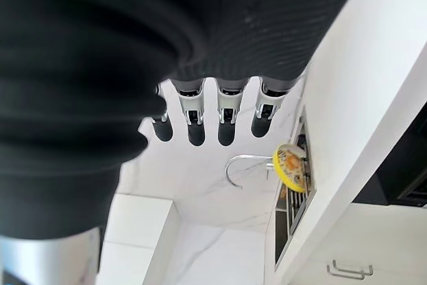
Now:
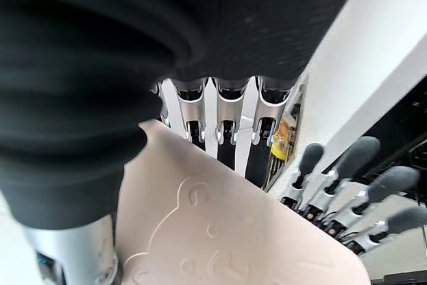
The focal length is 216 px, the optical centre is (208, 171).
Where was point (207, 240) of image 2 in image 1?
out of view
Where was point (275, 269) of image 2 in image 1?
out of view
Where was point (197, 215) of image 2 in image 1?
out of view
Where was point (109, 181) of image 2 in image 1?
on the gripper
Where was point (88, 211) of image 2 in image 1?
on the gripper
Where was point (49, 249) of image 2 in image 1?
on the gripper
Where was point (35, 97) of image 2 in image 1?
on the gripper
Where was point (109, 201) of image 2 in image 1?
on the gripper
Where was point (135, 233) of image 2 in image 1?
out of view
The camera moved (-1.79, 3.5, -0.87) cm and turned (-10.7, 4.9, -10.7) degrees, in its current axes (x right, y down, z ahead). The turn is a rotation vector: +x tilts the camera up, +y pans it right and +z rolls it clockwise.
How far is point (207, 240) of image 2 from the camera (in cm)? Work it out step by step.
Same point in image 1: out of view, so can't triangulate
Depth ~ 9.5 cm
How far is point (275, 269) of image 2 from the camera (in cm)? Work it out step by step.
Same point in image 1: out of view, so can't triangulate
Depth ~ 9.4 cm
